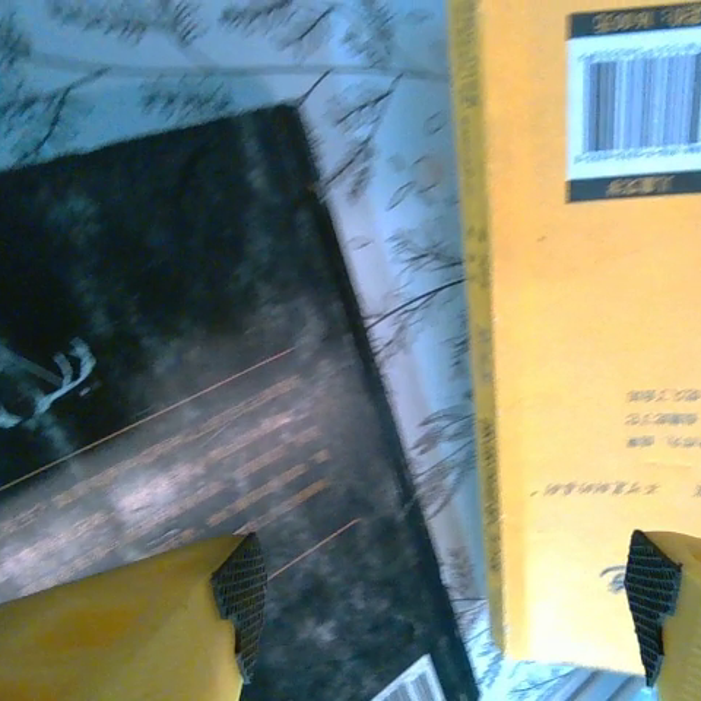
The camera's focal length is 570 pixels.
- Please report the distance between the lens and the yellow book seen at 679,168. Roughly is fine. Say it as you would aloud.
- One hundred twenty-six millimetres
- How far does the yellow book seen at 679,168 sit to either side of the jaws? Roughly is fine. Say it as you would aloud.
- Fifty-two millimetres right
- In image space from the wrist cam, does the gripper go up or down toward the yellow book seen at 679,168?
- Up
